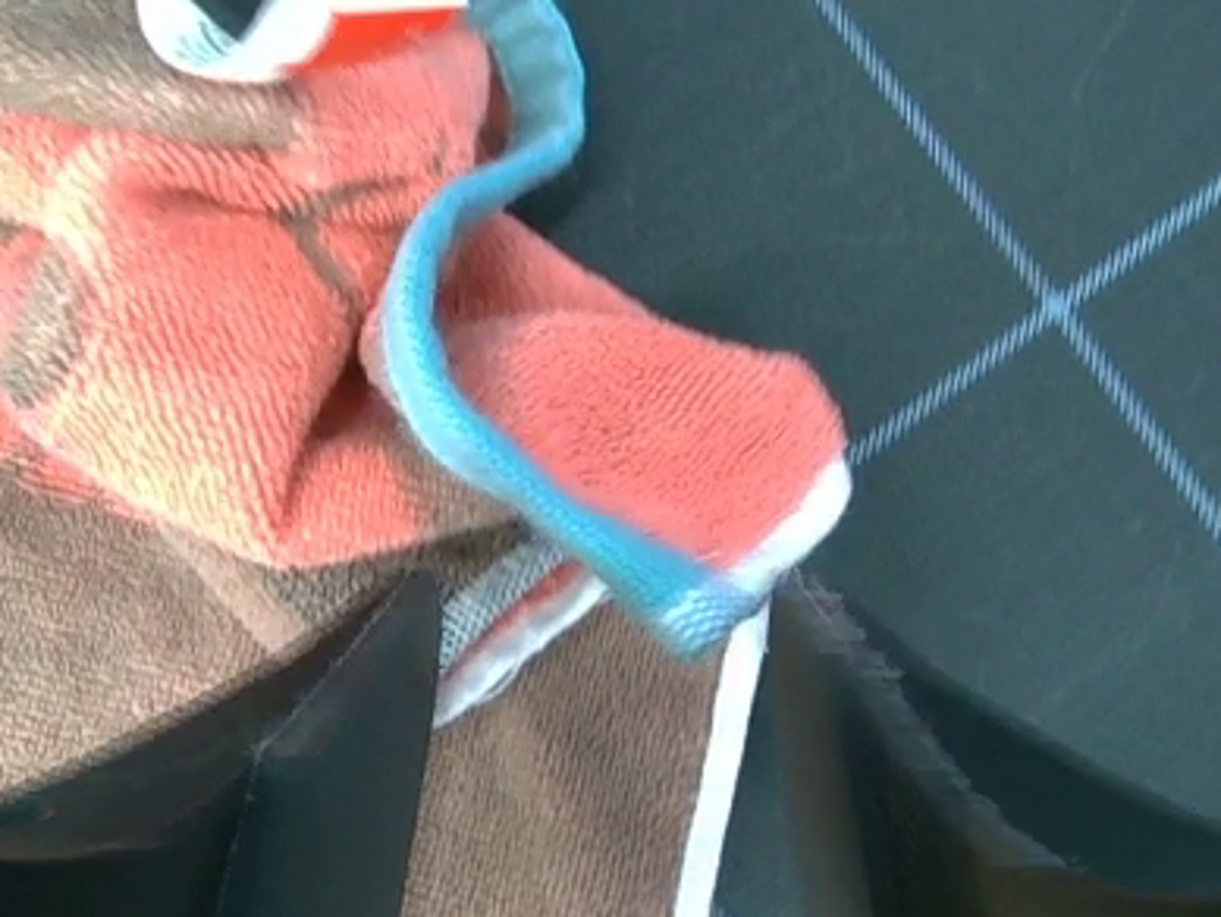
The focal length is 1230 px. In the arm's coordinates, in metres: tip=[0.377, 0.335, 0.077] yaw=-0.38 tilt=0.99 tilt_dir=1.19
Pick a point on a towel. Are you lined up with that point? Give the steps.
Towel: pixel (92, 353)
Where the gripper would land if lowered straight down: (602, 610)
Offset right in the image: about -0.064 m
Offset up in the image: about 0.031 m
Image right, in the arm's axes = (cos(yaw), sin(yaw)) = (cos(-0.38), sin(-0.38)) = (0.929, -0.371)
Image up, in the arm's axes = (-sin(yaw), cos(yaw)) = (0.371, 0.929)
Move = offset right * image right + offset up * image up = -0.064 * (0.929, -0.371) + 0.031 * (0.371, 0.929) = (-0.048, 0.053) m
New position = tip + move = (0.377, 0.335) + (-0.048, 0.053) = (0.329, 0.388) m
Length of the move = sqrt((-0.048)^2 + 0.053^2) = 0.072 m
Lined up (within 0.02 m)? 0.072 >= 0.02, so no
